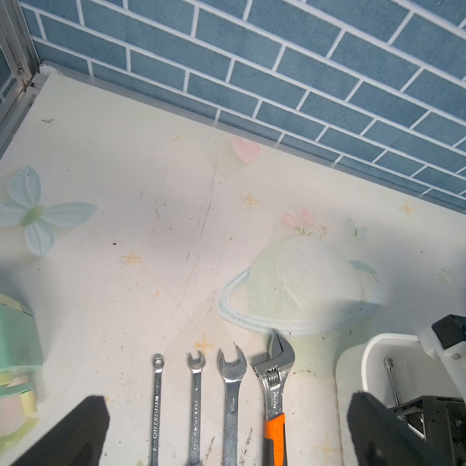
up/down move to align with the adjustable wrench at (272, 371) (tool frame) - down by 18 centimetres
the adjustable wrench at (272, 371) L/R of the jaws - right
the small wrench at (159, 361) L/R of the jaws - left
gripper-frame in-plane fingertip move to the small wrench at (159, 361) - left by 8 centimetres and down by 15 centimetres
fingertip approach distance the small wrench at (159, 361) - 15 centimetres
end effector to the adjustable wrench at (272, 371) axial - 16 centimetres
